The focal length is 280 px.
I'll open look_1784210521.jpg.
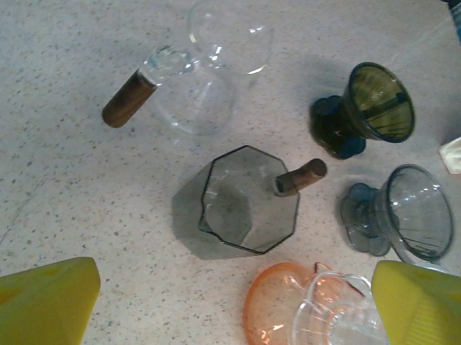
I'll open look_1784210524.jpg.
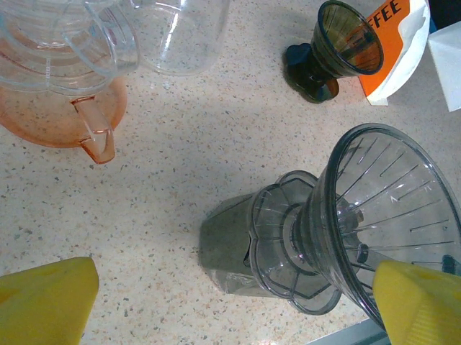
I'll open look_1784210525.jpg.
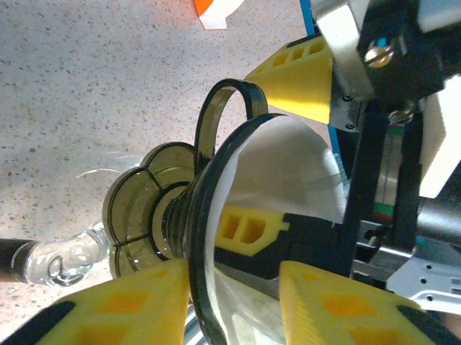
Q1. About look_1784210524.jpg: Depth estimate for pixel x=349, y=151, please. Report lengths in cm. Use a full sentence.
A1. In camera coordinates, pixel x=349, y=151 has a depth of 14.3 cm.

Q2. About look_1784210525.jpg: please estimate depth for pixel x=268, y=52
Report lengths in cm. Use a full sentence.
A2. The distance between the lens and pixel x=268, y=52 is 46.6 cm.

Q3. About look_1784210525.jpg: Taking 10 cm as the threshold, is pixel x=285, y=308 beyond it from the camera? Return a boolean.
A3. false

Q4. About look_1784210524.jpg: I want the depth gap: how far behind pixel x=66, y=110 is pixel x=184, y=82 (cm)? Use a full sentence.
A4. Pixel x=184, y=82 is more remote from the camera than pixel x=66, y=110 by 6.3 cm.

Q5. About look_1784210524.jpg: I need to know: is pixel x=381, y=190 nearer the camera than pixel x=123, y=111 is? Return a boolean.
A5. true

